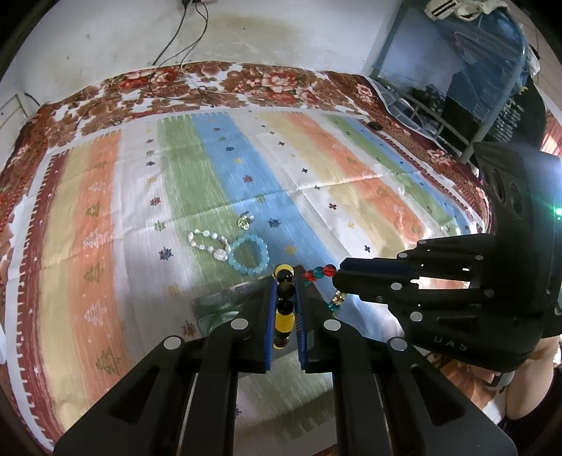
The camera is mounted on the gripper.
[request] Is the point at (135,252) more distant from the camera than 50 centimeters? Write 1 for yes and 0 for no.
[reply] 0
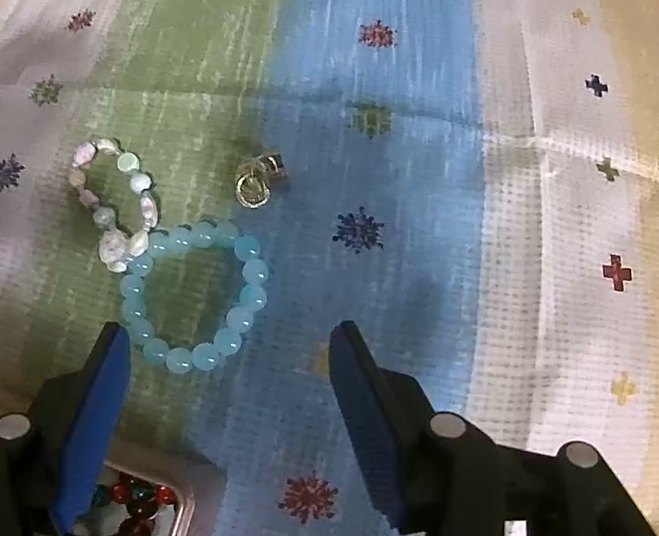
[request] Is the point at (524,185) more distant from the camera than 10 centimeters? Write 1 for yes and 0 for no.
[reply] 1
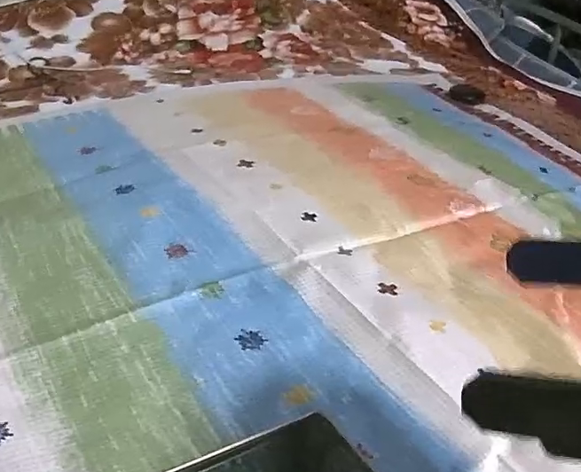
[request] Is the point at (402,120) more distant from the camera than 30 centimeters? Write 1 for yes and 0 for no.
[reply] 1
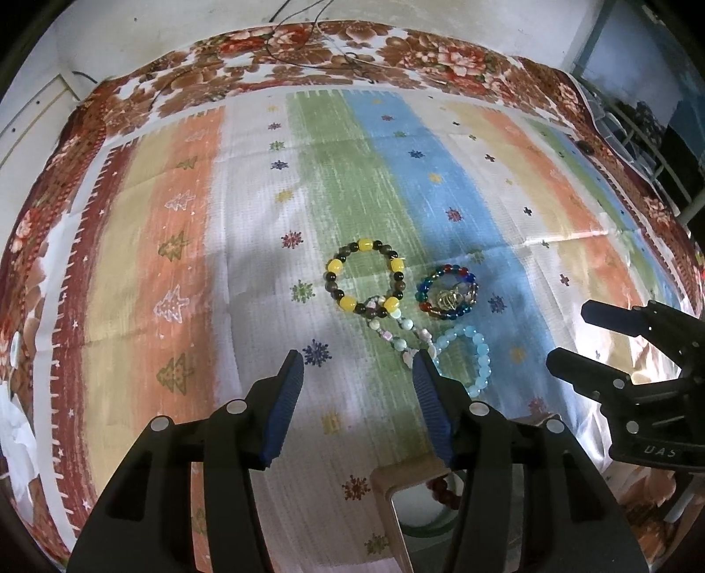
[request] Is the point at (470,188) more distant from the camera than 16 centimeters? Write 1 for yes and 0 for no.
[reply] 1
